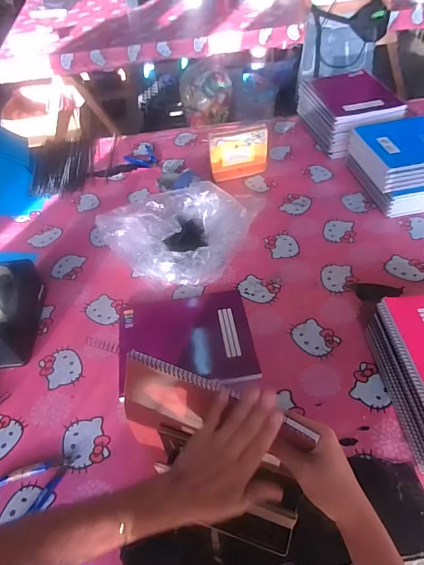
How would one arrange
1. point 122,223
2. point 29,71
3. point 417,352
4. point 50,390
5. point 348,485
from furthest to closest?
point 29,71, point 122,223, point 50,390, point 417,352, point 348,485

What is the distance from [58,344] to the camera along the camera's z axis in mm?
751

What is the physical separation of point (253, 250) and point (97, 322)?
38.2 centimetres

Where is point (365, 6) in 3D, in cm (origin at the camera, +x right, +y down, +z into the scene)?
(69.1, -123.9, 181.2)

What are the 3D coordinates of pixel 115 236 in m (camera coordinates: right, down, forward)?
(-0.208, -0.098, 0.831)

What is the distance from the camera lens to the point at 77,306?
820mm

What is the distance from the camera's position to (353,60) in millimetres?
1925

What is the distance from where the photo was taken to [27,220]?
1.048 meters

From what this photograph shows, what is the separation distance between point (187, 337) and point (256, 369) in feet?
0.477

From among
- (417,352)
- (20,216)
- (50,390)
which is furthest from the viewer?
(20,216)

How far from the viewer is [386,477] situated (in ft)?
1.842

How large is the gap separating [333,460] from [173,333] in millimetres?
408

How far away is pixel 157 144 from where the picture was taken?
1280mm

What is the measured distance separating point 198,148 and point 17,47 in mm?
1621

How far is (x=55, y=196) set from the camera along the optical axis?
1101 mm

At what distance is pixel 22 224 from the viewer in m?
1.037

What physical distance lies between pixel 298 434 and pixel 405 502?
0.275m

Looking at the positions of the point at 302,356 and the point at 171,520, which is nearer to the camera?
the point at 171,520

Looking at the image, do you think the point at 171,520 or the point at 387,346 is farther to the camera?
the point at 387,346

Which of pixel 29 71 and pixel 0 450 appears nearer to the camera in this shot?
pixel 0 450

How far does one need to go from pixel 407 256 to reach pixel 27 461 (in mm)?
852

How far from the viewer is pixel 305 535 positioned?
505 mm

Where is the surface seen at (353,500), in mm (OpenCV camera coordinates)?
(147, 227, 388)
